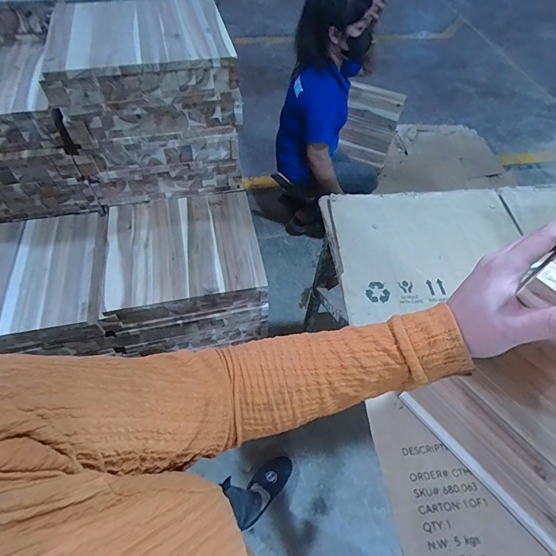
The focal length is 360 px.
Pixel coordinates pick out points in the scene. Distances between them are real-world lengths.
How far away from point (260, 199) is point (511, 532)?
1646mm

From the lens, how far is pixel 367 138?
1.776m

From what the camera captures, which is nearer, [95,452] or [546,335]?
[95,452]

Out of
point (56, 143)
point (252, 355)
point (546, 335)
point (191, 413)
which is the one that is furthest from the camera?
point (56, 143)

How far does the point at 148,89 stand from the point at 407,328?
771 mm

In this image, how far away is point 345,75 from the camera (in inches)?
53.52

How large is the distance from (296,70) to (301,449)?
137.1cm

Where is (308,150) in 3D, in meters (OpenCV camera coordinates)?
(0.126, -0.518, 1.446)

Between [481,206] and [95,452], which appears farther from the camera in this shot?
[481,206]

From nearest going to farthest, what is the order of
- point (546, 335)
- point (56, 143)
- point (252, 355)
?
point (546, 335) < point (252, 355) < point (56, 143)

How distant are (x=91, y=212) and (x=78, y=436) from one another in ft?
3.058

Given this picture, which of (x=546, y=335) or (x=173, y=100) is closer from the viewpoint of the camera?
(x=546, y=335)

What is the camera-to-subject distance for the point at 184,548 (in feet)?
0.718

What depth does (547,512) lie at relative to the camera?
0.423 metres

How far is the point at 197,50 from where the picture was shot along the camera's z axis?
784 mm

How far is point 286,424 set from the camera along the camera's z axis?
339 millimetres

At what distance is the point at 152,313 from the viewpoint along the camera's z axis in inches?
35.57

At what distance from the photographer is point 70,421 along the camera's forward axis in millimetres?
202

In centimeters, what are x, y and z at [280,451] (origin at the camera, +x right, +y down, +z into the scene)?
(0.9, 58.2, 127.3)

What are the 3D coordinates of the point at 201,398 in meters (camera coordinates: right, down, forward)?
(-0.061, 0.096, 0.302)

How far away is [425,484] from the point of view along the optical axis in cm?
53.1

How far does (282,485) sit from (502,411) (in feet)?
3.278

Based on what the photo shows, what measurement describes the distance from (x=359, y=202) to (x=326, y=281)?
311mm
